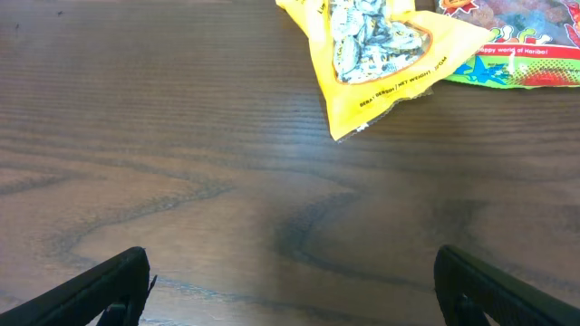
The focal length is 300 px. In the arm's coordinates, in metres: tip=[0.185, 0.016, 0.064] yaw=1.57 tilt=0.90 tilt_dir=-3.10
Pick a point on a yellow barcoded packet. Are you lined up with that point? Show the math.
Yellow barcoded packet: pixel (387, 48)
Where the gripper would land, going straight down: (293, 287)
Error right in the picture ≈ 0.061 m
Error up in the picture ≈ 0.138 m
Picture right, in the arm's axes = (cos(yaw), sin(yaw)) = (cos(1.57), sin(1.57)) = (0.001, 1.000)
Picture up, in the arm's axes = (-sin(yaw), cos(yaw)) = (-1.000, 0.001)
Move = error right * picture right + error up * picture up = 0.061 * (0.001, 1.000) + 0.138 * (-1.000, 0.001) = (-0.138, 0.061) m
New position = tip + move = (0.185, 0.016) + (-0.138, 0.061) = (0.047, 0.077) m
Length of the move = sqrt((-0.138)^2 + 0.061^2) = 0.151 m
Lined up (within 0.02 m)? 0.151 >= 0.02, so no
